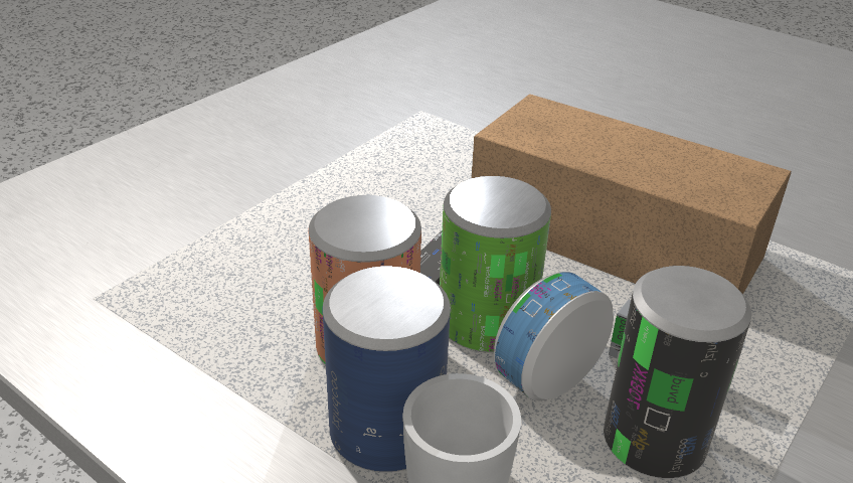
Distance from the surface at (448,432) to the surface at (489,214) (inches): 6
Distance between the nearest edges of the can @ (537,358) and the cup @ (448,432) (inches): 2
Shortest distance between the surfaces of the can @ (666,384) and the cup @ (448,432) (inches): 3
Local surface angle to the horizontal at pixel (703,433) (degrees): 90
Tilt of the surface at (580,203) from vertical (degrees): 0
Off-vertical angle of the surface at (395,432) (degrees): 0
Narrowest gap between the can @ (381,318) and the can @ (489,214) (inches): 2
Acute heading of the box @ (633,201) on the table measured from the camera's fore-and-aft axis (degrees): 58
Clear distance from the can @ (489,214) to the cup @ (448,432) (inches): 4
